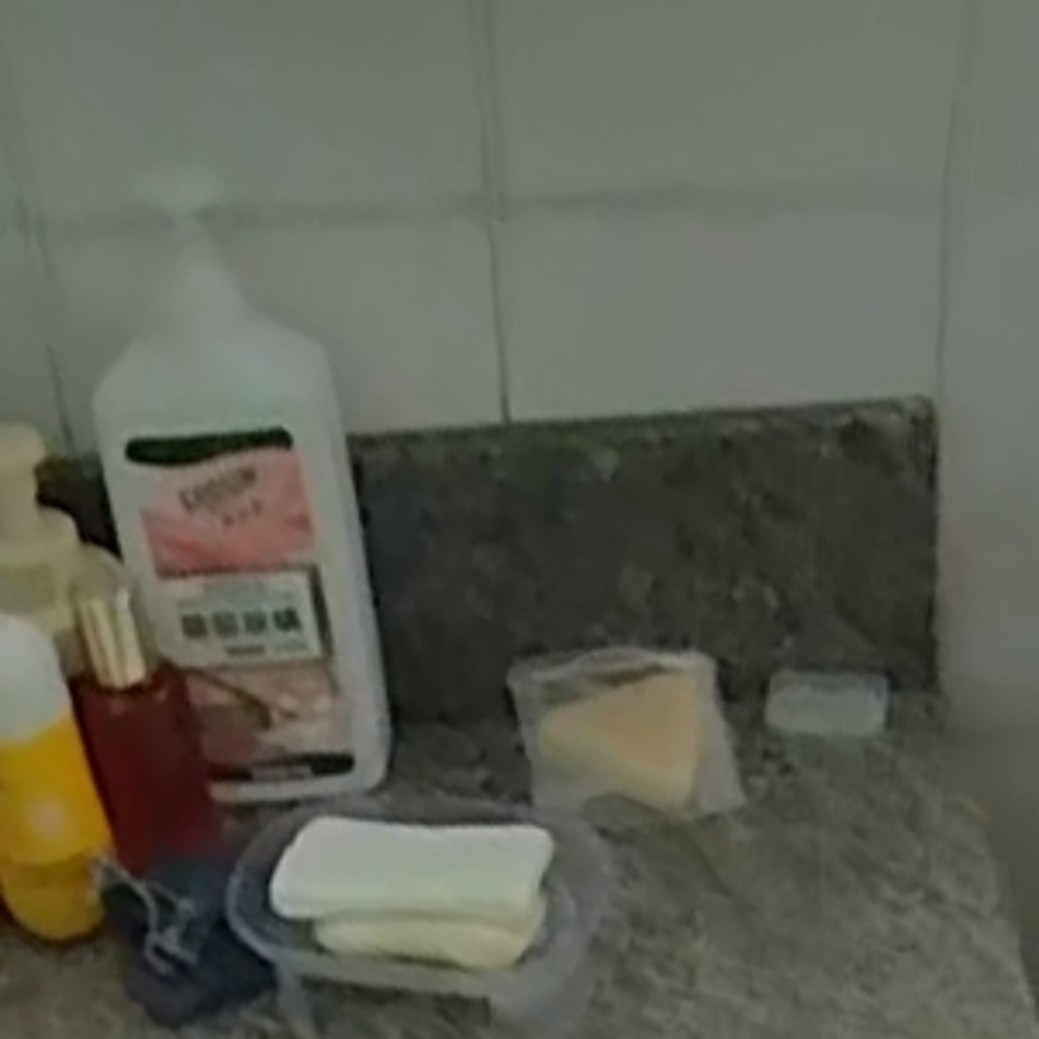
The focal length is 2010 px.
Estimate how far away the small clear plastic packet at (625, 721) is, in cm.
95.8
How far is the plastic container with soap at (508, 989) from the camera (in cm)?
82.3
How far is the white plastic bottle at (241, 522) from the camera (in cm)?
88.3
